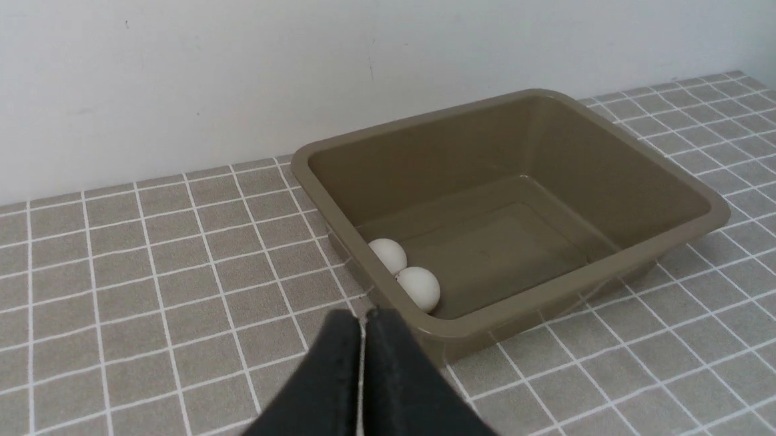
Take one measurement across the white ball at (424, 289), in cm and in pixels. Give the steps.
Actual span ≈ 3.7 cm
Opposite edges: (407, 268), (436, 304)
Span in pixels = √((436 − 407)² + (304 − 268)²) = 46 px
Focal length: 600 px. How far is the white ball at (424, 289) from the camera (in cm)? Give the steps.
Distance = focal length × actual span / span in pixels = 600 × 3.7 / 46 = 48.3 cm
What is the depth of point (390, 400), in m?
0.083
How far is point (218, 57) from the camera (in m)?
0.546
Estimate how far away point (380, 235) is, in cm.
55.6
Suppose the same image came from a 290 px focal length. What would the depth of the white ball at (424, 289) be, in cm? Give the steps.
Distance = focal length × actual span / span in pixels = 290 × 3.7 / 46 = 23.3 cm
